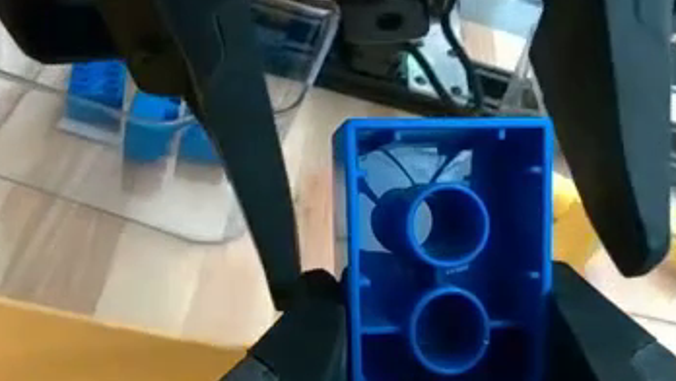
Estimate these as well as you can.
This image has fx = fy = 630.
Operator: Which is the far one, point x=428, y=172 or point x=107, y=304?
Robot: point x=107, y=304
Operator: Is the distance from the camera to point x=570, y=28 smaller than the distance from the camera to point x=379, y=156?
Robot: No.
Operator: Determine whether point x=199, y=189 is located at a distance greater than 500mm from the camera.
Robot: No.
Operator: depth of point x=405, y=214
Measure in millimeters.
Robot: 94
